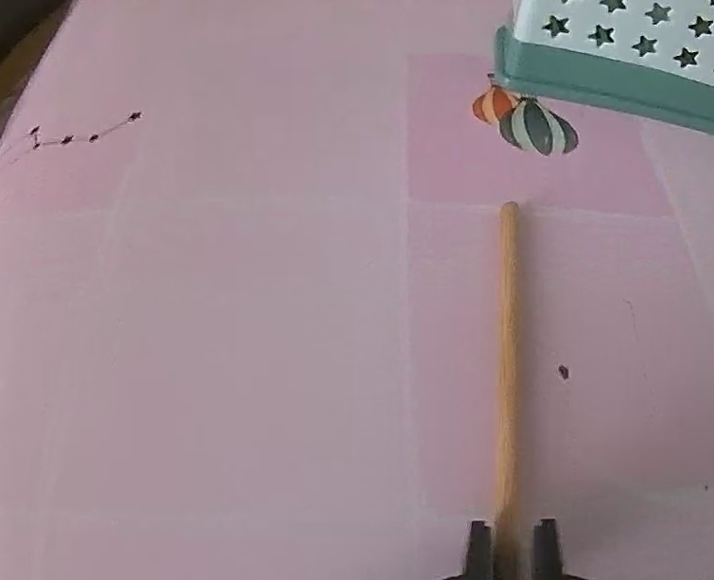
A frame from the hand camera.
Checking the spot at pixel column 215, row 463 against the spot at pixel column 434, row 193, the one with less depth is the spot at pixel column 215, row 463.
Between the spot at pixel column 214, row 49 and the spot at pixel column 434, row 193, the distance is 14.3 centimetres.
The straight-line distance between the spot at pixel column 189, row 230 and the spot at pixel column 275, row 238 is 3.1 centimetres.
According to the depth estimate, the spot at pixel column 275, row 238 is 18.3 centimetres from the camera.
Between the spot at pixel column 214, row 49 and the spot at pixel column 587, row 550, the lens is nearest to the spot at pixel column 587, row 550.
